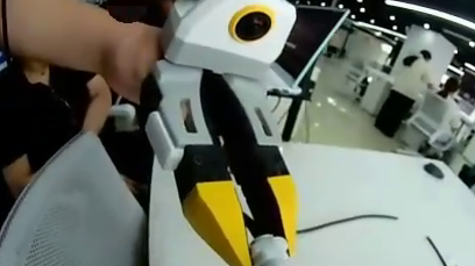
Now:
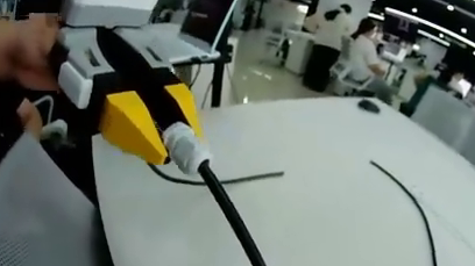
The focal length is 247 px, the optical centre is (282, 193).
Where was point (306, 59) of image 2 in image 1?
[382, 102]
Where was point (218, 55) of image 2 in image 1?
[299, 91]
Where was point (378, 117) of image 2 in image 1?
[441, 185]
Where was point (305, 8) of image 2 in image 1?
[389, 49]
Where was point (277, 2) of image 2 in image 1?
[363, 36]
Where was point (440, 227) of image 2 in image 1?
out of view
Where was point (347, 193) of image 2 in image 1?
[392, 263]
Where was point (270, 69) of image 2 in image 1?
[345, 102]
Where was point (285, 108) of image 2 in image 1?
[354, 157]
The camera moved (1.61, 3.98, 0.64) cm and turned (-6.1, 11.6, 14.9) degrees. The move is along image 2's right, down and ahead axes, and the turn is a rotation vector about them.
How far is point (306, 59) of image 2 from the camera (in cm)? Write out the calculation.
Same point in image 1: (382, 102)
Lens distortion: too large to triangulate
Depth ≈ 358.8 cm
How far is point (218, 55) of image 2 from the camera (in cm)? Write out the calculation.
Same point in image 1: (299, 91)
Lens distortion: too large to triangulate
Depth ≈ 52.3 cm
